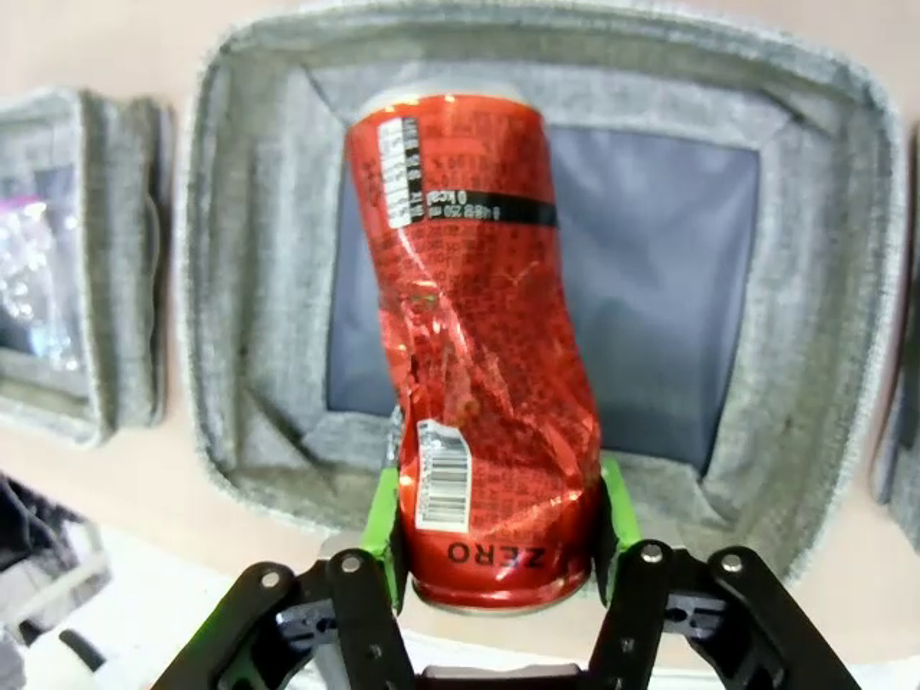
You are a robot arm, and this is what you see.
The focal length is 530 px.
How wide is the crushed red can from the gripper's point of view? Answer: 0.045 metres.
How far away from the viewer does the crushed red can sit? Answer: 0.117 metres.
